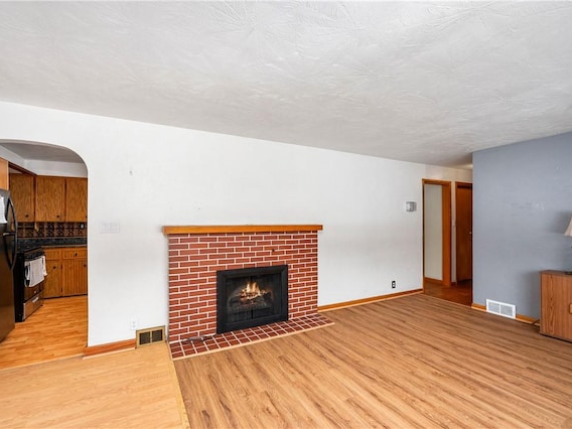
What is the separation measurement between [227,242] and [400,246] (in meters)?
3.14

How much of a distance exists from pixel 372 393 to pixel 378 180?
3.21 m

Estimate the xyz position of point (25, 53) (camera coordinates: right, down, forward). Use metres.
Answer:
(-1.58, -0.98, 1.52)

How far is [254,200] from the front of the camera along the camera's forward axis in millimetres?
3376

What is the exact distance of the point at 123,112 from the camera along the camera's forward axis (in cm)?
245

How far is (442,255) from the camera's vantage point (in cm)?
561

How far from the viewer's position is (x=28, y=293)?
339 centimetres

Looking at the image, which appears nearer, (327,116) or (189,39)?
(189,39)

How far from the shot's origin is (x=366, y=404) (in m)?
1.94

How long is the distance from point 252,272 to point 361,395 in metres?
1.68

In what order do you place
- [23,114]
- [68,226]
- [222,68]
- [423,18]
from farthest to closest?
1. [68,226]
2. [23,114]
3. [222,68]
4. [423,18]

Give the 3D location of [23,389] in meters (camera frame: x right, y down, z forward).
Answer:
(-2.07, 1.38, 1.97)

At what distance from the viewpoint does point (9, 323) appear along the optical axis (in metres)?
2.74

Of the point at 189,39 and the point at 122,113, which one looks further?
the point at 122,113

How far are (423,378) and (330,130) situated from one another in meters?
2.56

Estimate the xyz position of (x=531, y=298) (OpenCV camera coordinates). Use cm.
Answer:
(316, 109, 360)

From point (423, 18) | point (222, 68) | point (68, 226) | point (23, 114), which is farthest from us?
point (68, 226)

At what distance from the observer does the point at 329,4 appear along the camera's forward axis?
122 cm

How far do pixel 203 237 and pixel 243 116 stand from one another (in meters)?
1.37

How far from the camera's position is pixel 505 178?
3.86m

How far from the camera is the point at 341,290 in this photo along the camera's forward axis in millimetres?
4089

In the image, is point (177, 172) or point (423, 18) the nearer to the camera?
point (423, 18)

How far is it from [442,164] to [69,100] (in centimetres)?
562
